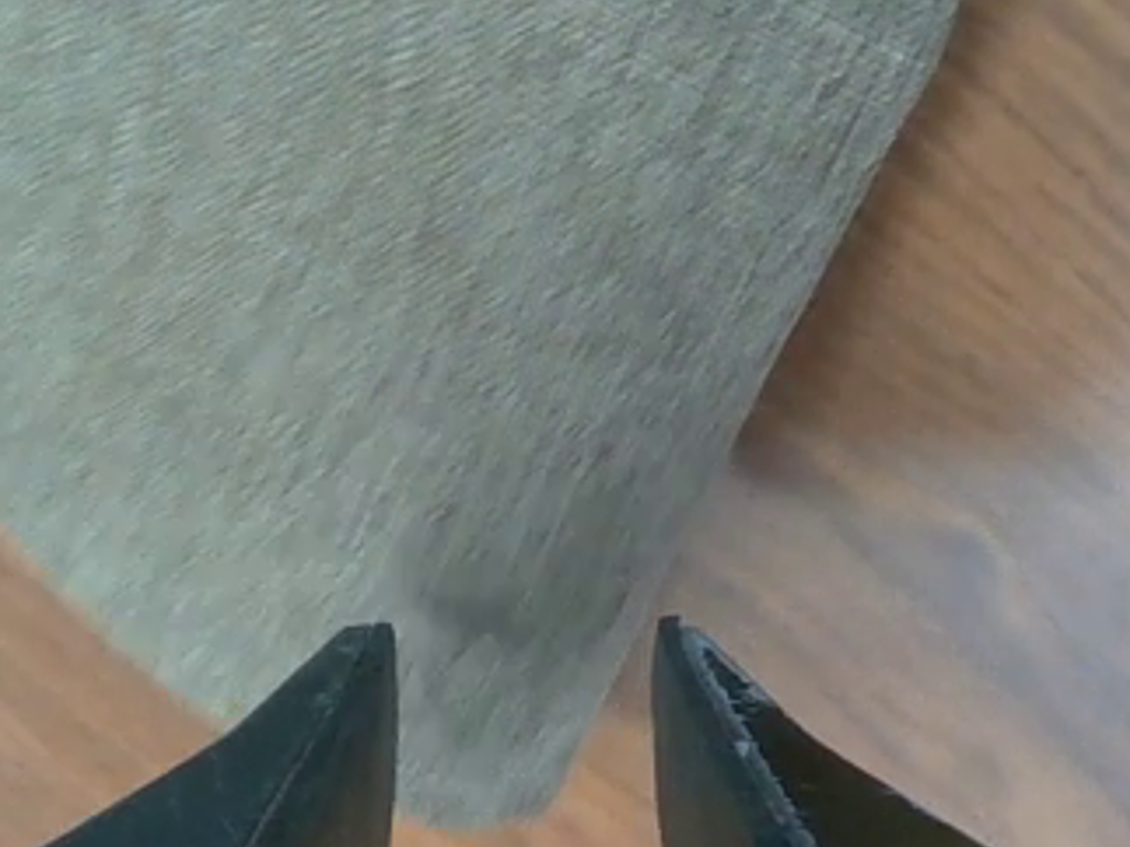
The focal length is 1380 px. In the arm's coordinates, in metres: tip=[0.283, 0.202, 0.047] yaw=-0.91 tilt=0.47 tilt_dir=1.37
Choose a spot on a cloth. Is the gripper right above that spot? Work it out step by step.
Cloth: at (288, 89)
Spot straight below the gripper: (601, 503)
Gap right in the image ~ -0.040 m
Gap up in the image ~ 0.049 m
Image right, in the arm's axes = (cos(yaw), sin(yaw)) = (cos(-0.91), sin(-0.91)) = (0.614, -0.790)
Image up, in the arm's axes = (-sin(yaw), cos(yaw)) = (0.790, 0.614)
Move = gap right * image right + gap up * image up = -0.040 * (0.614, -0.790) + 0.049 * (0.790, 0.614) = (0.014, 0.062) m
Target = tip + move = (0.283, 0.202) + (0.014, 0.062) = (0.297, 0.264) m
Length of the move = sqrt(0.014**2 + 0.062**2) = 0.064 m
Lined up (within 0.02 m)? 0.064 >= 0.02, so no
